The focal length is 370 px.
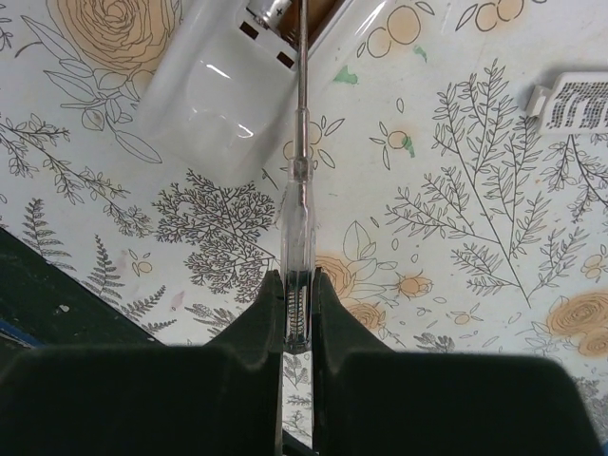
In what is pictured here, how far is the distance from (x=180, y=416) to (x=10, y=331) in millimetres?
254

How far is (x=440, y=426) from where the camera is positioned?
0.100 ft

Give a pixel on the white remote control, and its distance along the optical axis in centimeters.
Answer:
(214,90), 14.1 centimeters

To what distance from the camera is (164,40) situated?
130 mm

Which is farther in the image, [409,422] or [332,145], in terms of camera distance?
[332,145]

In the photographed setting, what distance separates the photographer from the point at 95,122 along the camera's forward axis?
0.146 meters

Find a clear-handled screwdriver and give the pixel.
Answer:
(296, 209)

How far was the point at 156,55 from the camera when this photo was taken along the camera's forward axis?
13.2 centimetres

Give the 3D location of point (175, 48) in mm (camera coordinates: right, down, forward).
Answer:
(-46, -65, 131)

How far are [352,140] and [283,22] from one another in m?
0.052

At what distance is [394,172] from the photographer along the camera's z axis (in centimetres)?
16.5

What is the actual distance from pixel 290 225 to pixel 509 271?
0.465ft

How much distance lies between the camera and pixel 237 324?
92mm

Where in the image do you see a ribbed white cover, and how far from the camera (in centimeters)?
(575, 100), 14.1 centimeters

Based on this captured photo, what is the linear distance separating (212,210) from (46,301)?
0.121 meters

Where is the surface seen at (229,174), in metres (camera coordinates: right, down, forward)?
(-0.033, -0.025, 0.163)

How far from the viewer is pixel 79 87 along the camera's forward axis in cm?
13.8

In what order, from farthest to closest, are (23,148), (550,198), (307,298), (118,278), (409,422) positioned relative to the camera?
(118,278)
(550,198)
(23,148)
(307,298)
(409,422)

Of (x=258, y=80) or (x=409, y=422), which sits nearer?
(x=409, y=422)

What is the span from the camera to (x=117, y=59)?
13.3cm
